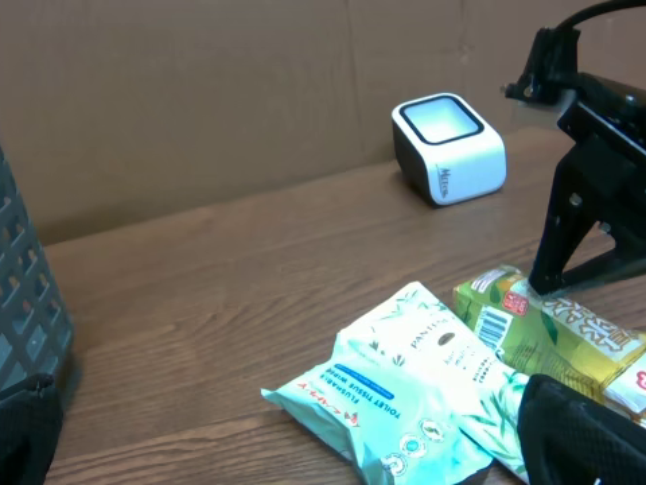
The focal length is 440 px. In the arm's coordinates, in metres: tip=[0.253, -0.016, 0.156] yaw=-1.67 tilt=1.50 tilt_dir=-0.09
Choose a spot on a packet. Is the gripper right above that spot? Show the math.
Packet: at (638, 372)
Where the gripper would land: below the image
Error right in the image ~ 0.155 m
Error up in the image ~ 0.087 m
Image right, in the arm's axes = (cos(yaw), sin(yaw)) = (cos(-1.67), sin(-1.67)) = (-0.099, -0.995)
Image up, in the arm's axes = (-sin(yaw), cos(yaw)) = (0.995, -0.099)
Move = error right * image right + error up * image up = 0.155 * (-0.099, -0.995) + 0.087 * (0.995, -0.099) = (0.071, -0.163) m
Goal = tip + move = (0.253, -0.016) + (0.071, -0.163) = (0.324, -0.179) m
Distance to move = sqrt(0.071**2 + (-0.163)**2) = 0.178 m
Lined up (within 0.02 m)? 0.178 >= 0.02, so no
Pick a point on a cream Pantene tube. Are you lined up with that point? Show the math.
Cream Pantene tube: at (411, 329)
Where the gripper would land: below the image
Error right in the image ~ 0.061 m
Error up in the image ~ 0.160 m
Image right, in the arm's axes = (cos(yaw), sin(yaw)) = (cos(-1.67), sin(-1.67)) = (-0.099, -0.995)
Image up, in the arm's axes = (-sin(yaw), cos(yaw)) = (0.995, -0.099)
Move = error right * image right + error up * image up = 0.061 * (-0.099, -0.995) + 0.160 * (0.995, -0.099) = (0.153, -0.077) m
Goal = tip + move = (0.253, -0.016) + (0.153, -0.077) = (0.406, -0.093) m
Distance to move = sqrt(0.153**2 + (-0.077)**2) = 0.171 m
Lined up (within 0.02 m)? 0.171 >= 0.02, so no
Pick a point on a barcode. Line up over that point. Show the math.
Barcode: at (494, 321)
Where the gripper would land: below the image
Error right in the image ~ 0.114 m
Error up in the image ~ 0.156 m
Image right, in the arm's axes = (cos(yaw), sin(yaw)) = (cos(-1.67), sin(-1.67)) = (-0.099, -0.995)
Image up, in the arm's axes = (-sin(yaw), cos(yaw)) = (0.995, -0.099)
Move = error right * image right + error up * image up = 0.114 * (-0.099, -0.995) + 0.156 * (0.995, -0.099) = (0.144, -0.129) m
Goal = tip + move = (0.253, -0.016) + (0.144, -0.129) = (0.397, -0.145) m
Distance to move = sqrt(0.144**2 + (-0.129)**2) = 0.193 m
Lined up to begin with (within 0.02 m)? 0.193 >= 0.02, so no
